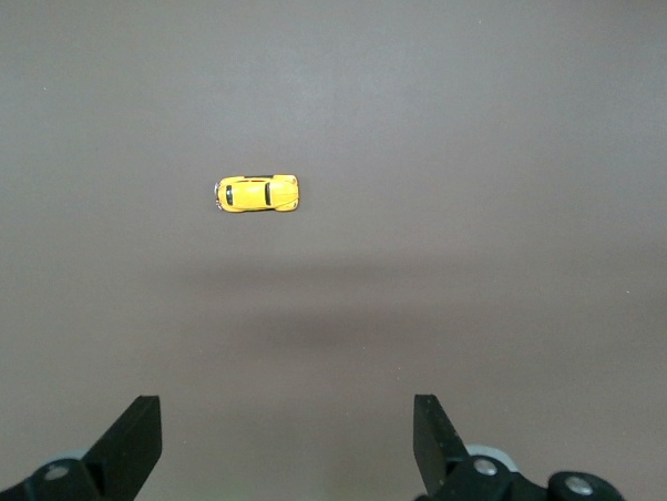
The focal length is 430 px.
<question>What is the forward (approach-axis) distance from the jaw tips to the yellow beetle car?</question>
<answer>Roughly 39.7 cm.</answer>
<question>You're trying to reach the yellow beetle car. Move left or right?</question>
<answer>Left.</answer>
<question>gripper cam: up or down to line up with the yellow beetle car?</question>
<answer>Up.</answer>
